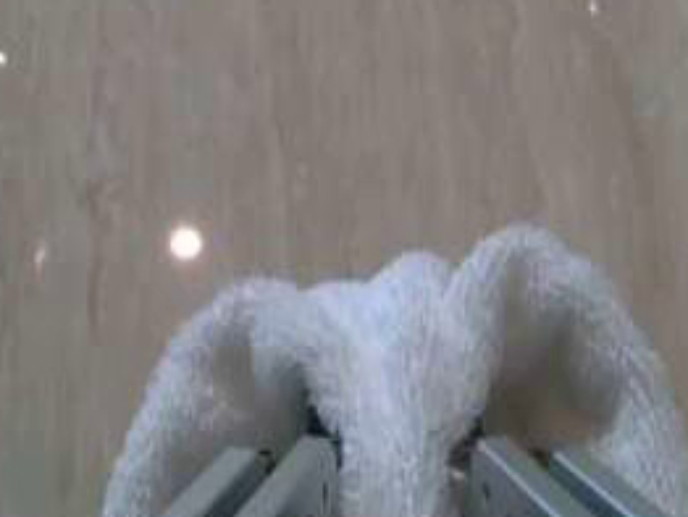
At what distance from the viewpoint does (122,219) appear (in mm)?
401

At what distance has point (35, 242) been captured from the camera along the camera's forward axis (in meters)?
0.395

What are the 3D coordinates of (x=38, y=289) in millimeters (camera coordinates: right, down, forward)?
(-138, 10, 389)

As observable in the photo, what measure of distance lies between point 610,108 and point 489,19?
0.233 ft

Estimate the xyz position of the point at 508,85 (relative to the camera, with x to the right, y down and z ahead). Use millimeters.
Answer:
(85, -68, 433)

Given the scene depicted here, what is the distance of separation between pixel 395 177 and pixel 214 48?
0.105 m

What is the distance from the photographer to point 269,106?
0.422m

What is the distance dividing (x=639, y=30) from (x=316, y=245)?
0.645 feet

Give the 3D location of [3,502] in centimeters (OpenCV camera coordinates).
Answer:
(-14.1, 7.5, 36.3)

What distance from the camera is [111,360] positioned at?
15.05 inches

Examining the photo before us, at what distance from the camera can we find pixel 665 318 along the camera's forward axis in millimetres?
399

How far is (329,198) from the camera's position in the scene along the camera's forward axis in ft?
1.345

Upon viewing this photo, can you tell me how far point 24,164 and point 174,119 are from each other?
72 millimetres

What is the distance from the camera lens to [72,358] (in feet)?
1.251

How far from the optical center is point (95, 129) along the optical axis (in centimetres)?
41.3

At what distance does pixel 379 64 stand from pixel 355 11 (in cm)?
2.7

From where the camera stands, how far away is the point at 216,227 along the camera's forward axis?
1.320 ft
